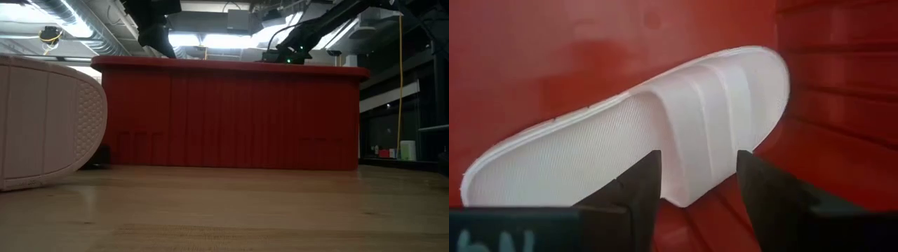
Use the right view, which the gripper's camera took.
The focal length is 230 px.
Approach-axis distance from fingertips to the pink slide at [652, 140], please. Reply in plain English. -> Measured along the approach axis, the fingertips are short of the pink slide at [652, 140] by 5.5 cm.
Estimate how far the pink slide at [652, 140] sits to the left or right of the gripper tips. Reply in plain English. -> Centering the tool tip on the pink slide at [652, 140] calls for a sideways translation of 2.5 cm left.
